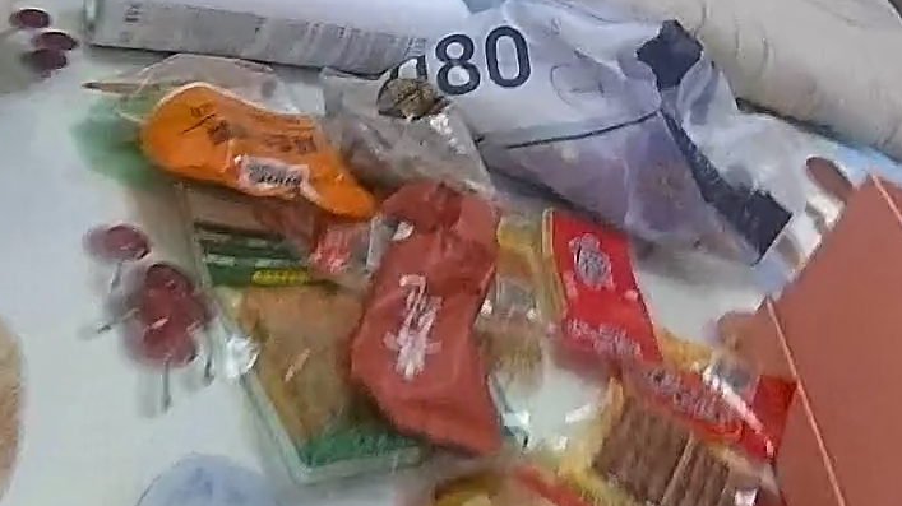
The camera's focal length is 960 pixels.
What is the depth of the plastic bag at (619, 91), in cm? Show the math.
Real size ≈ 10.2 cm
Opposite edges: (566, 201), (653, 23)
Apparent size = √((653 - 566)² + (201 - 23)²) = 198 px
Depth = focal length × real size / apparent size = 960 × 10.2 / 198 = 49.5 cm
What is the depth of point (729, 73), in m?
0.74
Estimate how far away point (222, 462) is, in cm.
29.8
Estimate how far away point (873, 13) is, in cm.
106.7
